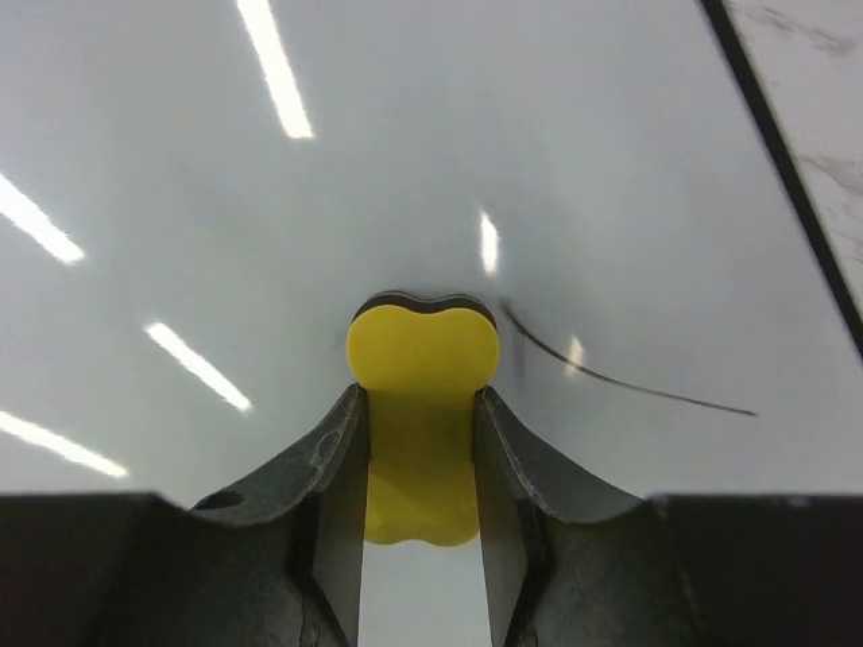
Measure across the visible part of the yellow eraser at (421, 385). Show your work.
True size ≈ 6.7 cm
Edge pixels: (415, 540), (425, 302)
Size in pixels = sqrt((425 - 415)^2 + (540 - 302)^2) = 238 px
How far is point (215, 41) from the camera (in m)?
0.135
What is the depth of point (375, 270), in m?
0.147
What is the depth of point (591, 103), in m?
0.136
